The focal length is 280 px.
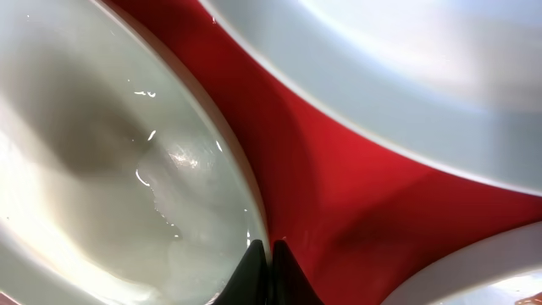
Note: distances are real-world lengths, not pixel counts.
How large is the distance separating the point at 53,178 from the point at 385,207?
0.138 metres

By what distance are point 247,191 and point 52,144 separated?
86 millimetres

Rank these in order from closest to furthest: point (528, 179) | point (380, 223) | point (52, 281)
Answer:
1. point (528, 179)
2. point (380, 223)
3. point (52, 281)

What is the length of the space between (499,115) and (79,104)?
128mm

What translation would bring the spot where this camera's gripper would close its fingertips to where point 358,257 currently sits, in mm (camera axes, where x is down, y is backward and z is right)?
(4, -5, 33)

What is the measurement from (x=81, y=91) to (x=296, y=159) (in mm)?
78

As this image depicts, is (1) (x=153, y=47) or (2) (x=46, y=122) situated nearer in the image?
(1) (x=153, y=47)

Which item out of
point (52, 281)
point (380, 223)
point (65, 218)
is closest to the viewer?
point (380, 223)

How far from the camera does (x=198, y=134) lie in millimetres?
89

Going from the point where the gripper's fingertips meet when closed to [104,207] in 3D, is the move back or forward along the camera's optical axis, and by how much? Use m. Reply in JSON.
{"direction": "forward", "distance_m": 0.026}

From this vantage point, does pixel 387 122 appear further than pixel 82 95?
No

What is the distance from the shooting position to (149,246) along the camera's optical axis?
123 millimetres

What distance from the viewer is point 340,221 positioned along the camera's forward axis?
0.309 feet

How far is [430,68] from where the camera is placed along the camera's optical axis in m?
0.064

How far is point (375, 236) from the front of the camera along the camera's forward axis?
9.3cm

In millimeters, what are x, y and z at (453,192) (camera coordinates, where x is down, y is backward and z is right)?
(12, -79, 54)

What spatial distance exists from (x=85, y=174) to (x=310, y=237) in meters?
0.097

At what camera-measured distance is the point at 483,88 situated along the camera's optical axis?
6.3cm

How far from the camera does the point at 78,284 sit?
0.510 ft

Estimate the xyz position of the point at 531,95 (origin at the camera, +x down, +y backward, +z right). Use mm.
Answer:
(-13, -61, 59)

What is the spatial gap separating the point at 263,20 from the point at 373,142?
0.044m

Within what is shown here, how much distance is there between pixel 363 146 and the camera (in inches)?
3.13

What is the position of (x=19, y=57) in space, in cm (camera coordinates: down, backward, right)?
(-3.3, -9.5, -8.7)

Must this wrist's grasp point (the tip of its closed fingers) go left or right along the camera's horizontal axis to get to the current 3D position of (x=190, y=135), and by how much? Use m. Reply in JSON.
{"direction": "left", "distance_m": 0.026}

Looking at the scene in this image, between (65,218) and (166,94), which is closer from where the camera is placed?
(166,94)

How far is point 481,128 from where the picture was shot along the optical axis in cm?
6.8

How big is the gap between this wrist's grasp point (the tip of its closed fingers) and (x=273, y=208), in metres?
0.015
